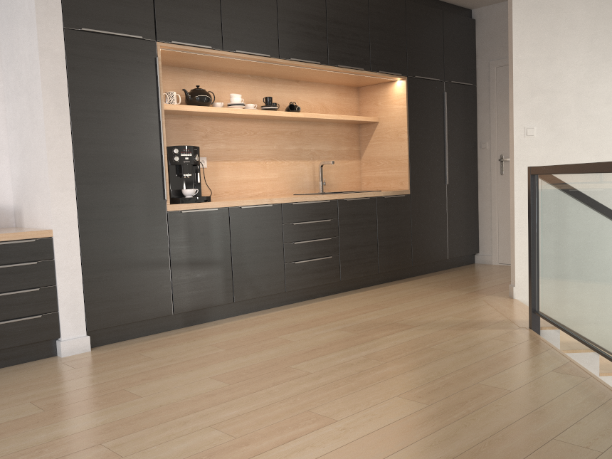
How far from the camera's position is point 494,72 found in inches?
257

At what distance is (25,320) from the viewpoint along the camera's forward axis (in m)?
3.57

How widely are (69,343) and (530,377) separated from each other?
2571 mm

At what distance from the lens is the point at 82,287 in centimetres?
378

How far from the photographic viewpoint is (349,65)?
5.34 m

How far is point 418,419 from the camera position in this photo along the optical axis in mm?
2506

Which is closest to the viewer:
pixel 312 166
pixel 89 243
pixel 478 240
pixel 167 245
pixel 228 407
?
pixel 228 407

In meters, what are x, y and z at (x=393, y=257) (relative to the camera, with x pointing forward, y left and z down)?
(5.82, -0.81, 0.26)

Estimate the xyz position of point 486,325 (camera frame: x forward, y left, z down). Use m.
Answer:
(4.02, -1.16, 0.62)

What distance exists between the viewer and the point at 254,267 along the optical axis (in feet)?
15.4

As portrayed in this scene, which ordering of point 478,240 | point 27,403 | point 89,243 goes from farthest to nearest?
point 478,240 > point 89,243 > point 27,403

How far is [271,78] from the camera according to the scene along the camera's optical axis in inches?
217

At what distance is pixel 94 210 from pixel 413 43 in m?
3.51

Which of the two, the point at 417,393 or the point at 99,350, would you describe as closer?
the point at 417,393

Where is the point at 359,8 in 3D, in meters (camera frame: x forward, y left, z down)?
(5.40, -0.45, -1.88)

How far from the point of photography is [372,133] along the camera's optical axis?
20.4 ft

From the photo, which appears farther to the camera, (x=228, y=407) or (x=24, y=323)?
(x=24, y=323)

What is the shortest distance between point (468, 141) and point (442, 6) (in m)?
1.39

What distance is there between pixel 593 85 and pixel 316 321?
2.71 meters

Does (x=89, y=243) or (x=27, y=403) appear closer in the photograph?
(x=27, y=403)

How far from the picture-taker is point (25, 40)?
3.70 meters

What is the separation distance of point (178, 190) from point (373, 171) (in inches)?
95.8

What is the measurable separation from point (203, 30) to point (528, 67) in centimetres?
238
